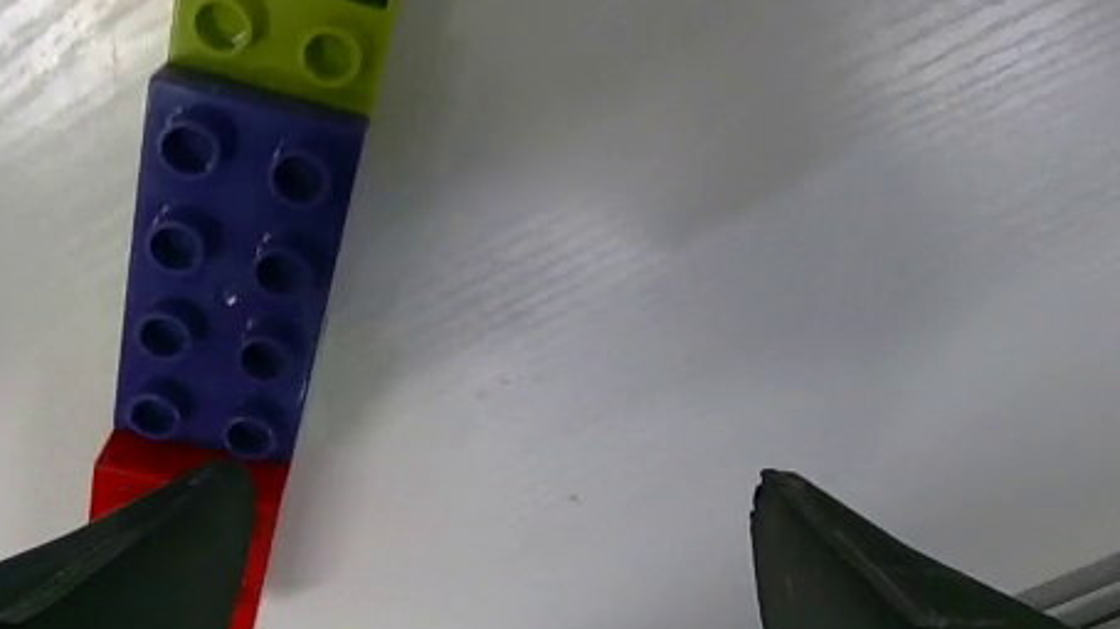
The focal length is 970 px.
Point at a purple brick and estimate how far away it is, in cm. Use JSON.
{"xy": [245, 171], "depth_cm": 14.8}
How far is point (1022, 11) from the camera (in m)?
0.164
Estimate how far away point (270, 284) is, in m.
0.158
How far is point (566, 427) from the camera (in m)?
0.206
